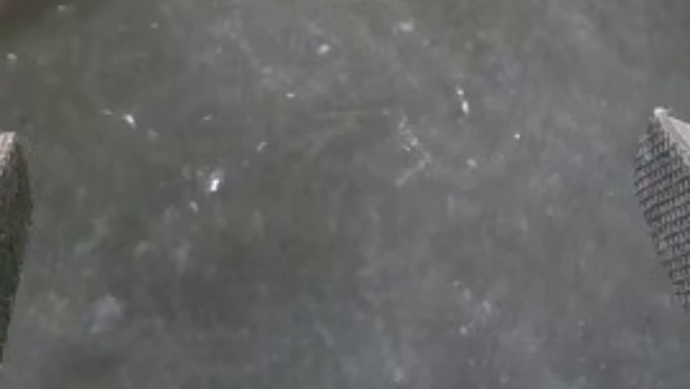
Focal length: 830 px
What distance separates the point at (159, 41) from the point at (495, 59)?
Options: 13.0 cm | 25.0 cm | 6.7 cm

13.0 cm

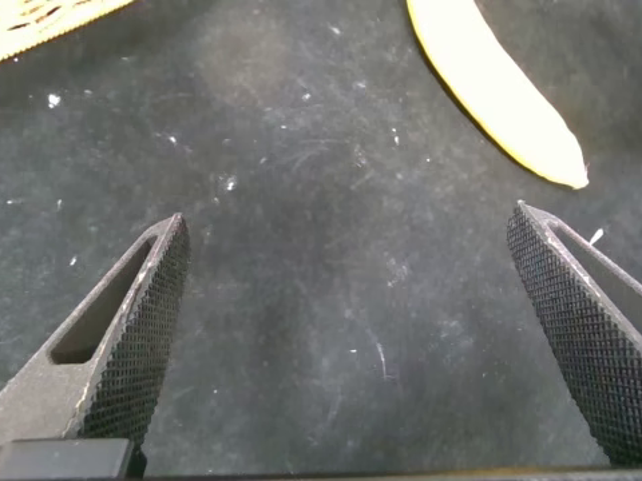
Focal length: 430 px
What distance separates the point at (492, 446) from the point at (627, 318)?
Options: 8.7 cm | 2.4 cm | 4.6 cm | 16.6 cm

16.6 cm

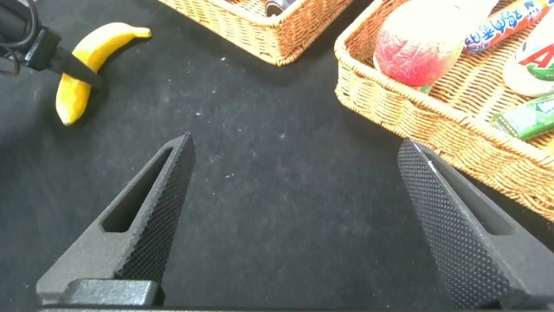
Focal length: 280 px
What distance separates the point at (296, 295) from the point at (429, 120)?
Options: 18.9 cm | 12.3 cm

18.9 cm

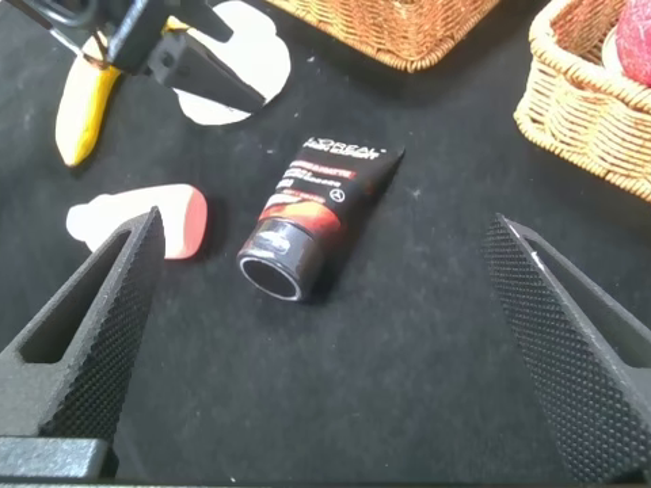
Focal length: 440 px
What distance separates the point at (532, 269) from the point at (274, 278)?
Options: 17.8 cm | 27.1 cm

17.8 cm

